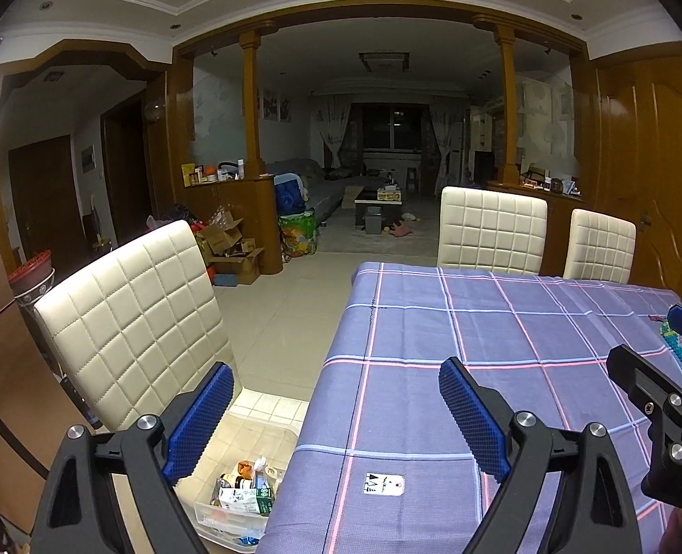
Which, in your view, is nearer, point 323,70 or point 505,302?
point 505,302

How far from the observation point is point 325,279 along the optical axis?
240.7cm

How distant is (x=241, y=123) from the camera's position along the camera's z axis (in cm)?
240.7

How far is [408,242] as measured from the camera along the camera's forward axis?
318.3 cm

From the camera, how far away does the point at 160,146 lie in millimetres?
2024

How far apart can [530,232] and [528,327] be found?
48.6cm

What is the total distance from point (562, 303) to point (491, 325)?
0.881 ft

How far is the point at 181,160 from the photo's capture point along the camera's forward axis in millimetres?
2187

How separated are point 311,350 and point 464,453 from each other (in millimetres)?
1391

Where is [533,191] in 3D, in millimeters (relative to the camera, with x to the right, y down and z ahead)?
(1457, -651, 1728)

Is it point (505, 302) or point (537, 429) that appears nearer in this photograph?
point (537, 429)

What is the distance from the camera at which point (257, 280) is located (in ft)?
7.90

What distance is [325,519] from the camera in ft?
0.68

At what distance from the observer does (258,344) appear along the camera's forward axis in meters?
1.64

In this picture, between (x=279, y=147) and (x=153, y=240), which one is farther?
(x=279, y=147)

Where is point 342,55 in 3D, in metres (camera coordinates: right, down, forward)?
(0.035, -3.069, 3.067)

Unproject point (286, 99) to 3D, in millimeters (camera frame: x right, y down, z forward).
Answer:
(-927, -3083, 4204)

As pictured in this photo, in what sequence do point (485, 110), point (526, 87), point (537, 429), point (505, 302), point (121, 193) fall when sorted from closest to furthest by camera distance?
point (537, 429) < point (505, 302) < point (526, 87) < point (121, 193) < point (485, 110)

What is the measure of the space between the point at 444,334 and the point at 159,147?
8.984ft

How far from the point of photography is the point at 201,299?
22.56 inches

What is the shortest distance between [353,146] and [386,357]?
213.39 inches

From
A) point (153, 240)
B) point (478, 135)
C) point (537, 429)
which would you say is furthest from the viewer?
point (478, 135)

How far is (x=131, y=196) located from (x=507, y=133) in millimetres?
3919
